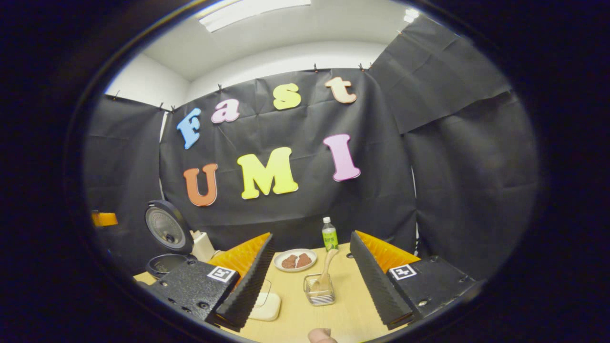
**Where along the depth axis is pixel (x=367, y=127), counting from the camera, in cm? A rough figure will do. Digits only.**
88

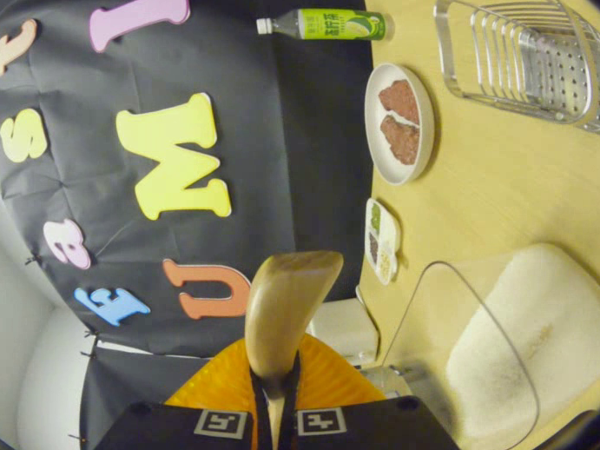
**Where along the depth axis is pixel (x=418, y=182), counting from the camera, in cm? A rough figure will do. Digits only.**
43

